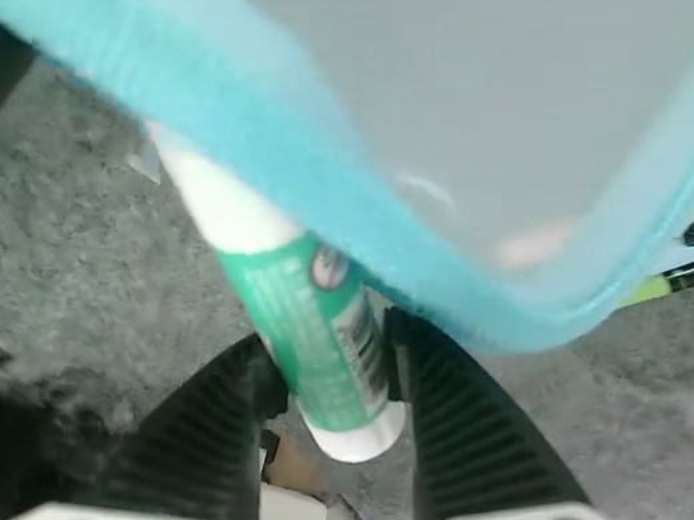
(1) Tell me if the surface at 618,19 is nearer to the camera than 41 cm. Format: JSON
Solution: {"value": true}
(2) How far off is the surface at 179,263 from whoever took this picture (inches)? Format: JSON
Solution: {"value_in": 8.8}
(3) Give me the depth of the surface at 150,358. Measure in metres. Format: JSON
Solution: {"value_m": 0.249}
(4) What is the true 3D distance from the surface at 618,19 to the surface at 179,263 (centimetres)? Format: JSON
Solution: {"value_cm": 16.6}
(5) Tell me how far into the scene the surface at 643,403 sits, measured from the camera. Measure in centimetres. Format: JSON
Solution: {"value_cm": 24.8}
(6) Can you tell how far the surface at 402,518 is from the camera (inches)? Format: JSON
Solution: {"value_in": 11.3}
